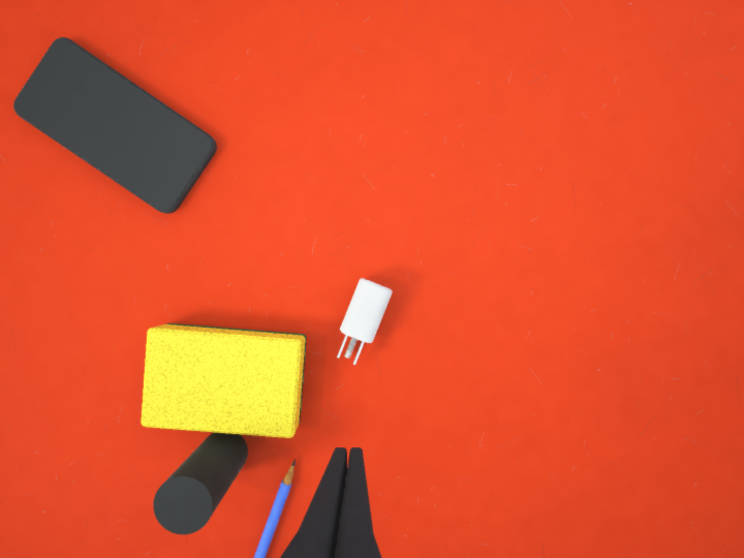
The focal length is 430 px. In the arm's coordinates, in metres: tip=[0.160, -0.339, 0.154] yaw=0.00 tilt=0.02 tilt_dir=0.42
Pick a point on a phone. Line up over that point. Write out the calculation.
Phone: pixel (115, 125)
Where the gripper would land: (359, 358)
Gap right in the picture ≈ -0.180 m
Gap up in the picture ≈ 0.175 m
Picture right, in the arm's axes = (cos(yaw), sin(yaw)) = (cos(0.00), sin(0.00)) = (1.000, 0.000)
Picture up, in the arm's axes = (-sin(yaw), cos(yaw)) = (0.000, 1.000)
Move = gap right × picture right + gap up × picture up = -0.180 × (1.000, 0.000) + 0.175 × (0.000, 1.000) = (-0.180, 0.175) m
Target = tip + move = (0.160, -0.339) + (-0.180, 0.175) = (-0.020, -0.164) m
Distance to move = √((-0.180)² + 0.175²) = 0.251 m
Lined up before the move (within 0.02 m)? 0.251 ≥ 0.02, so no
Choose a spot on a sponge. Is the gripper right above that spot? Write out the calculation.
Sponge: pixel (223, 380)
Where the gripper would land: (359, 358)
Gap right in the picture ≈ -0.095 m
Gap up in the picture ≈ -0.009 m
Picture right, in the arm's axes = (cos(yaw), sin(yaw)) = (cos(0.00), sin(0.00)) = (1.000, 0.000)
Picture up, in the arm's axes = (-sin(yaw), cos(yaw)) = (0.000, 1.000)
Move = gap right × picture right + gap up × picture up = -0.095 × (1.000, 0.000) + (-0.009) × (0.000, 1.000) = (-0.095, -0.009) m
Target = tip + move = (0.160, -0.339) + (-0.095, -0.009) = (0.065, -0.348) m
Distance to move = √((-0.095)² + (-0.009)²) = 0.095 m
Lined up (within 0.02 m)? 0.095 ≥ 0.02, so no
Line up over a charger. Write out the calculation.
Charger: pixel (364, 314)
Where the gripper would land: (359, 358)
Gap right in the picture ≈ 0.004 m
Gap up in the picture ≈ 0.037 m
Picture right, in the arm's axes = (cos(yaw), sin(yaw)) = (cos(0.00), sin(0.00)) = (1.000, 0.000)
Picture up, in the arm's axes = (-sin(yaw), cos(yaw)) = (0.000, 1.000)
Move = gap right × picture right + gap up × picture up = 0.004 × (1.000, 0.000) + 0.037 × (0.000, 1.000) = (0.004, 0.037) m
Target = tip + move = (0.160, -0.339) + (0.004, 0.037) = (0.164, -0.302) m
Distance to move = √(0.004² + 0.037²) = 0.037 m
Lined up before the move (within 0.02 m)? 0.037 ≥ 0.02, so no
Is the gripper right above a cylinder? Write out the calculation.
Cylinder: pixel (199, 484)
Where the gripper would land: (359, 358)
Gap right in the picture ≈ -0.094 m
Gap up in the picture ≈ -0.059 m
Picture right, in the arm's axes = (cos(yaw), sin(yaw)) = (cos(0.00), sin(0.00)) = (1.000, 0.000)
Picture up, in the arm's axes = (-sin(yaw), cos(yaw)) = (0.000, 1.000)
Move = gap right × picture right + gap up × picture up = -0.094 × (1.000, 0.000) + (-0.059) × (0.000, 1.000) = (-0.094, -0.059) m
Target = tip + move = (0.160, -0.339) + (-0.094, -0.059) = (0.066, -0.398) m
Distance to move = √((-0.094)² + (-0.059)²) = 0.111 m
Lined up (within 0.02 m)? 0.111 ≥ 0.02, so no
